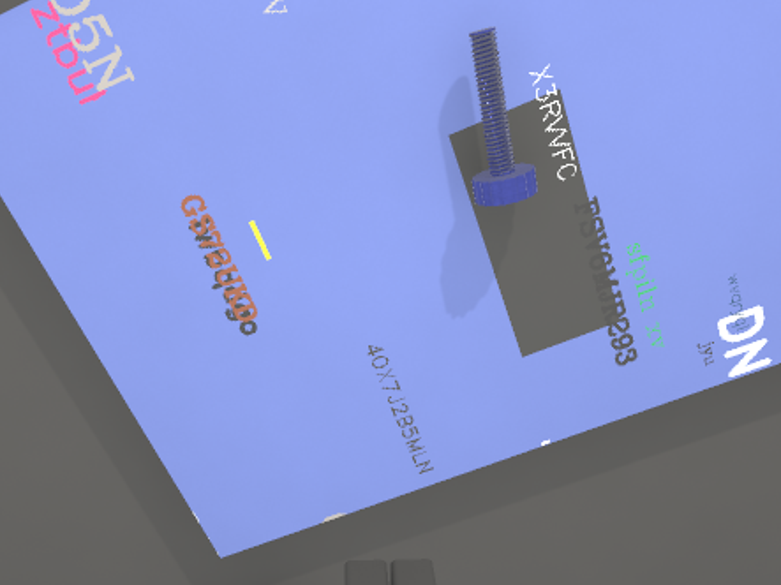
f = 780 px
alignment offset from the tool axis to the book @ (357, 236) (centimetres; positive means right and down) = [-0.6, -6.5]
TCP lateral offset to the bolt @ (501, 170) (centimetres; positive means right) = 2.6
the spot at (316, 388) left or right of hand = left
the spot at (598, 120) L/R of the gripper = right
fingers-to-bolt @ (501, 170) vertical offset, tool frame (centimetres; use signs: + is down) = -8.3
